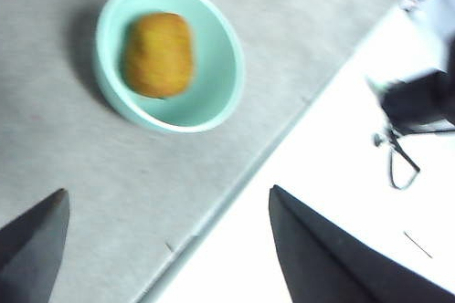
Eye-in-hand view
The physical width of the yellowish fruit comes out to 5.5 centimetres.
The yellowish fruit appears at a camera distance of 31.6 centimetres.
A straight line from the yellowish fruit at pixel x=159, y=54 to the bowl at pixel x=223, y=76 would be 5.7 centimetres long.
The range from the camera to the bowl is 33.6 centimetres.
